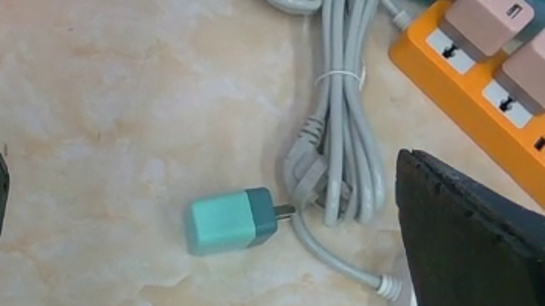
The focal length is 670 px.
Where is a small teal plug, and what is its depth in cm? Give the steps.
Location: (231, 220)
Opposite edges: (233, 191), (244, 248)
Apparent size = sqrt((244 - 233)**2 + (248 - 191)**2) = 58 px
Real size ~ 3.1 cm
Depth = focal length * real size / apparent size = 670 * 3.1 / 58 = 35.8 cm
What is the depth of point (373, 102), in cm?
45.2
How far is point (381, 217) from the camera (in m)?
0.415
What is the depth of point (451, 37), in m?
0.443
